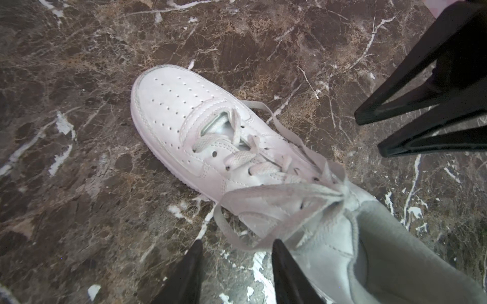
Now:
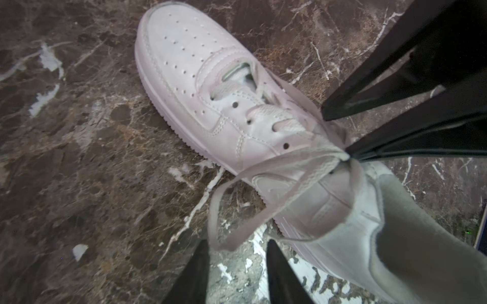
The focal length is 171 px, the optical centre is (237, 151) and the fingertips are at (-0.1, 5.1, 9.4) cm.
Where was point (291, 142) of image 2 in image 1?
[265, 183]
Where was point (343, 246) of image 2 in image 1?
[325, 279]
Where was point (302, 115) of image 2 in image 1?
[280, 152]
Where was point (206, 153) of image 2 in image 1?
[199, 191]
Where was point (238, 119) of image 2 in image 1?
[218, 166]
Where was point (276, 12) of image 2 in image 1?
[259, 44]
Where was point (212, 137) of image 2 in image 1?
[200, 181]
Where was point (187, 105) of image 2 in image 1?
[175, 156]
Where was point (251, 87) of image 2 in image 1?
[229, 133]
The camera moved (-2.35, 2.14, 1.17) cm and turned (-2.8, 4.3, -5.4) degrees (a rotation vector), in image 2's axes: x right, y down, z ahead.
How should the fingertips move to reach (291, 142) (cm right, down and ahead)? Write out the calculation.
Same point in image 1: (265, 183)
Lens distortion: small
Without the rotation = (265, 183) rotated by (2.8, -4.3, 5.4) degrees = (249, 176)
Disparity in x = 249 − 291 = -42 px
Pixels from centre = 249 − 237 = 12 px
Depth = (focal length × move right − pixels from centre × move ahead) / disparity = (171 × (-2.35) − 12 × 1.17) / (-42) = (-401.85 − 14.04) / (-42) = -415.89 / (-42) = 9.9 cm
Right of the camera = (x − centre x) × depth / focal length = (291 − 237) × 9.9 / 171 = 3.1 cm
Down from the camera = (y − centre y) × depth / focal length = (142 − 151) × 9.9 / 171 = -0.5 cm
Offset = (right, down, depth) − fingertips = (3.1, -0.5, 9.9) − (-0.1, 5.1, 9.4) = (3.2, -5.6, 0.5) cm
Would closing now pinch that exact spot? no
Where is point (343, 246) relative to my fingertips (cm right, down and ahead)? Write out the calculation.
Same point in image 1: (325, 279)
Lens distortion: small
Without the rotation = (325, 279) rotated by (2.8, -4.3, 5.4) degrees = (296, 269)
Disparity in x = 296 − 343 = -47 px
Pixels from centre = 296 − 237 = 59 px
Depth = (focal length × move right − pixels from centre × move ahead) / disparity = (171 × (-2.35) − 59 × 1.17) / (-47) = (-401.85 − 69.03) / (-47) = -470.88 / (-47) = 10.0 cm
Right of the camera ≈ 6.2 cm
Down from the camera ≈ 5.2 cm
Offset = (right, down, depth) − fingertips = (6.2, 5.2, 10.0) − (-0.1, 5.1, 9.4) = (6.3, 0.1, 0.6) cm
Would closing now pinch that exact spot? no
